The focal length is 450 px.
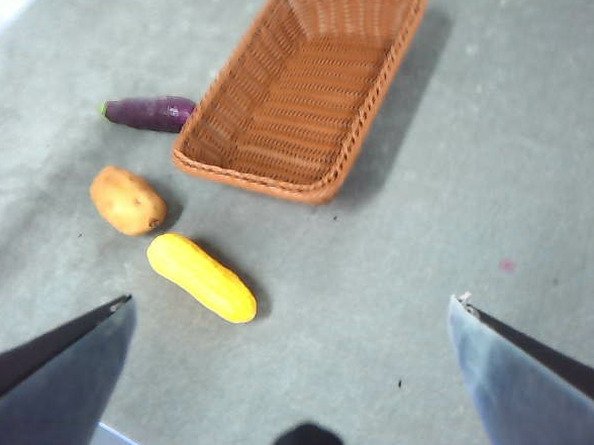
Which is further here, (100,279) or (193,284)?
(100,279)

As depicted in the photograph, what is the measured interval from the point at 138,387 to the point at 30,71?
1.872 ft

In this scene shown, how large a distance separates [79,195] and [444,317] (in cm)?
44.4

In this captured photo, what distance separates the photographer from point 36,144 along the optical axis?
632 millimetres

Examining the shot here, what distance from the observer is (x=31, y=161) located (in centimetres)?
61.6

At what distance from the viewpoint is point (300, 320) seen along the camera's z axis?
1.326ft

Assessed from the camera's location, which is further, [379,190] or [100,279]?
[100,279]

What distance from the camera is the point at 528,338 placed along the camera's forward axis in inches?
3.29

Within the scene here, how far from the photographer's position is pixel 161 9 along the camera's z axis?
713 millimetres

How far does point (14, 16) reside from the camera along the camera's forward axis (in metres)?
0.839

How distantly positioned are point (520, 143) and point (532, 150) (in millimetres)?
13

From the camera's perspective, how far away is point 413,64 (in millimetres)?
514

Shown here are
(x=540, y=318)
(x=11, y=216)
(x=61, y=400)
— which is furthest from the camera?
(x=11, y=216)

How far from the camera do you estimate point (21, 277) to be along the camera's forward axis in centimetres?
52.1

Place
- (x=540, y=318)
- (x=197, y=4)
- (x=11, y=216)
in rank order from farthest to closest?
(x=197, y=4) > (x=11, y=216) > (x=540, y=318)

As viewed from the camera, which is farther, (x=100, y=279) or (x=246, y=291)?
(x=100, y=279)

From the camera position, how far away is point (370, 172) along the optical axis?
1.511ft

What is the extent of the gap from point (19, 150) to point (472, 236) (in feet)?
1.960

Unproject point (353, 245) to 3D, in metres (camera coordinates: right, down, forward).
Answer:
(0.053, 0.022, 0.426)

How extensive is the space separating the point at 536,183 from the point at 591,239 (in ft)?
0.217

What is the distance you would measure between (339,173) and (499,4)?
31.4 centimetres

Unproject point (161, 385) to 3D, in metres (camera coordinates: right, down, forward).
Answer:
(-0.121, 0.147, 0.412)

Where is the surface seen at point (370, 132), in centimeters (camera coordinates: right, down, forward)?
(7.8, -9.6, 48.4)
